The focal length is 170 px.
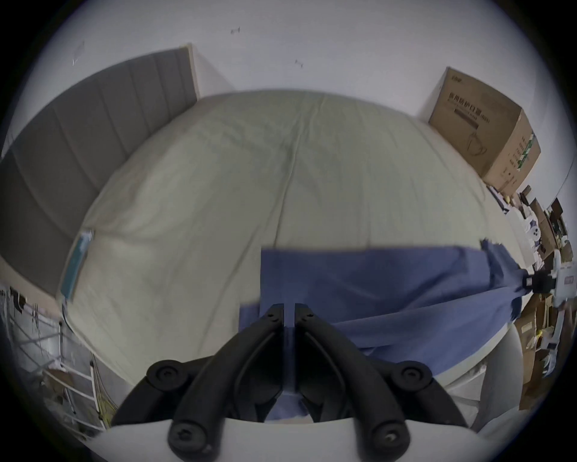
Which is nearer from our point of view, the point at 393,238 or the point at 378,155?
the point at 393,238

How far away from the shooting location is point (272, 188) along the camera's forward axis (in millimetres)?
265

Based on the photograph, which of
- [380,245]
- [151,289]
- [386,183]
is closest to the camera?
[151,289]

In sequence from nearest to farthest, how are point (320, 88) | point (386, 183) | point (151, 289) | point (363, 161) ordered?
point (151, 289) → point (386, 183) → point (363, 161) → point (320, 88)

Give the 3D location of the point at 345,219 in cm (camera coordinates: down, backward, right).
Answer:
(-1.8, -23.8, 8.2)

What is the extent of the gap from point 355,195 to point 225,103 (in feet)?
2.27

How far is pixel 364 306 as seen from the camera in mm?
165

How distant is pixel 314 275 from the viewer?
0.607 feet

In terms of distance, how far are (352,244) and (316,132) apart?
0.32m

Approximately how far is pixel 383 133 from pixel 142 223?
67.0 cm

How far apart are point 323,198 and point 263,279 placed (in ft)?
0.50

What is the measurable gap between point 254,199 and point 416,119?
1153 mm

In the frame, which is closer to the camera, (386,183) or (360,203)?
(360,203)

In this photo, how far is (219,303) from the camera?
6.44 inches

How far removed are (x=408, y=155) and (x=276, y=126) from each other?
379 millimetres

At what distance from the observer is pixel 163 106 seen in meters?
0.45

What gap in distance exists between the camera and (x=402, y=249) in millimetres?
212

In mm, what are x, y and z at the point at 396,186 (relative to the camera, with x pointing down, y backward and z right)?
(-91, -292, 216)

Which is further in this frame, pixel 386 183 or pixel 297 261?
pixel 386 183

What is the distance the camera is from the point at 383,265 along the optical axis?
0.20 meters

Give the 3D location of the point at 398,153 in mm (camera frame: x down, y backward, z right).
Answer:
(-212, -372, 297)

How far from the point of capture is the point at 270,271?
0.616 ft

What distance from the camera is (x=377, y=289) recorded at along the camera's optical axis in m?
0.18
